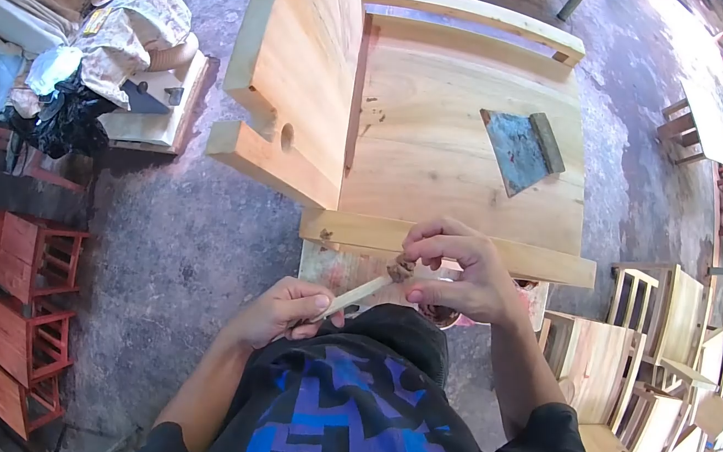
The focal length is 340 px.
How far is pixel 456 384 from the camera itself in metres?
1.457

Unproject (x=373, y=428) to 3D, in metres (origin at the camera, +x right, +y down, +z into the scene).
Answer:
(0.016, 0.188, 0.277)

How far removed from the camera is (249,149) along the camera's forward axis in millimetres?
222

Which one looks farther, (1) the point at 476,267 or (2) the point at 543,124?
(2) the point at 543,124

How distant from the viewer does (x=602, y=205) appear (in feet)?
5.308

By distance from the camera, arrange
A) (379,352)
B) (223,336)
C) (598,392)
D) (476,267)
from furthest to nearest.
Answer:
(598,392) → (379,352) → (223,336) → (476,267)

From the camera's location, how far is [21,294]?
1063mm

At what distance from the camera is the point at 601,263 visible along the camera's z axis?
158.3 cm

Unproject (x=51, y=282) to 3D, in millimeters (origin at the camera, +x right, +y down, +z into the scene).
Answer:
(-2078, 291, 1539)

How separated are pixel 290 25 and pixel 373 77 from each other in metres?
0.268

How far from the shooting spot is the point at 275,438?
0.263 meters

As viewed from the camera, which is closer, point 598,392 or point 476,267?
point 476,267

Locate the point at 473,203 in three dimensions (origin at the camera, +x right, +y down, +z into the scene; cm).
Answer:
(16.6, -3.7, 48.3)

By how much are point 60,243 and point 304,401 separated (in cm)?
237.1

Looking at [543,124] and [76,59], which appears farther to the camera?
[76,59]

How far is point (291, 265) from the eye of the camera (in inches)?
58.72

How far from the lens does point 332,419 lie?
0.982 feet

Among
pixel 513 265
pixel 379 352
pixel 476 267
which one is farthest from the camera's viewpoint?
pixel 379 352

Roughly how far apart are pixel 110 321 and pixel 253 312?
184.0 centimetres

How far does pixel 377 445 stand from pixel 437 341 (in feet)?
0.861

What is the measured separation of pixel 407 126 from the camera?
49.4 centimetres

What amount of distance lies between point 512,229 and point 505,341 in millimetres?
205

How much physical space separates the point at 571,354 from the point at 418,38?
1075 mm
